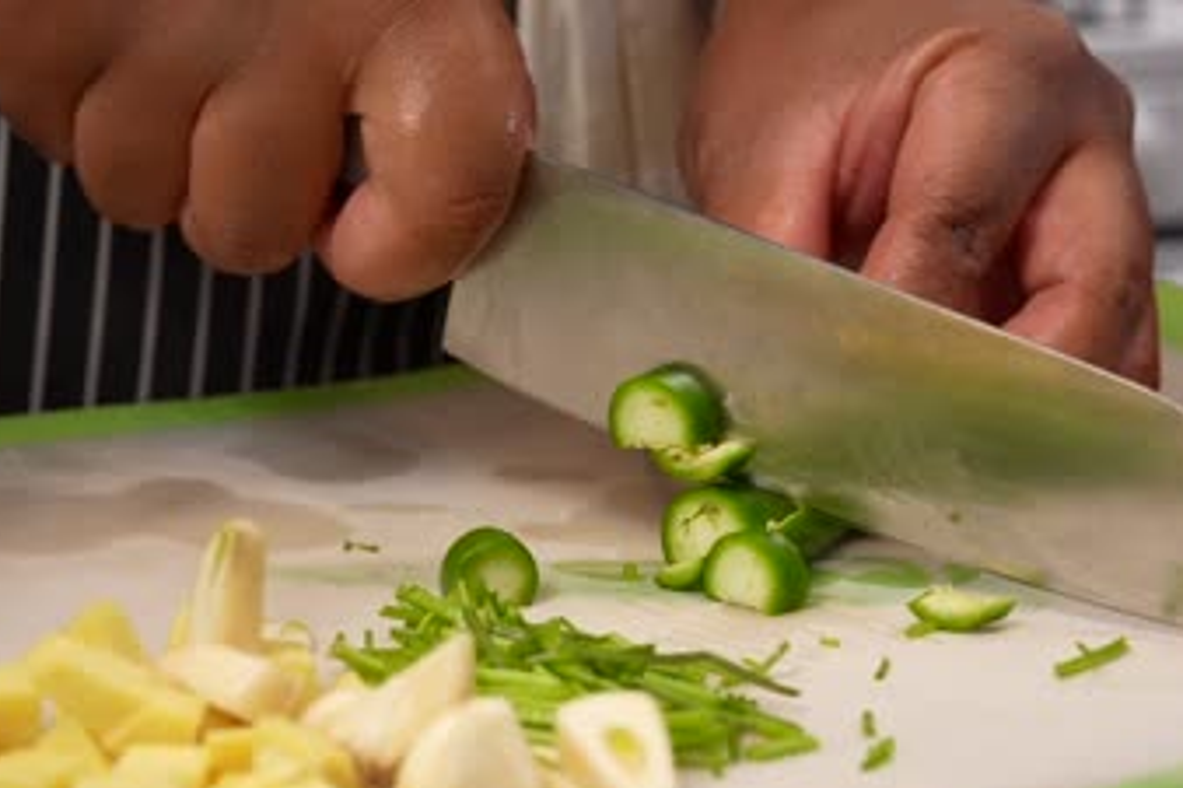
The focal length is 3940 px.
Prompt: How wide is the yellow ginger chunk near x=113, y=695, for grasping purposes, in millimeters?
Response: 14 millimeters

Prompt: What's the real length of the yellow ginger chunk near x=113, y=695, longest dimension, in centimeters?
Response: 3.0 centimeters

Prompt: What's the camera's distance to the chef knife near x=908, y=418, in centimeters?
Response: 76.1 centimeters

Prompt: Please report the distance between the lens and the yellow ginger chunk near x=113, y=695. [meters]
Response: 0.643 meters

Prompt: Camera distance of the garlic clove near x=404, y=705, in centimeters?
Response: 64.6 centimeters

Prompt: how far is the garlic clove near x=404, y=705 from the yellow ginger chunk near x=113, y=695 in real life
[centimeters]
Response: 4.7 centimeters

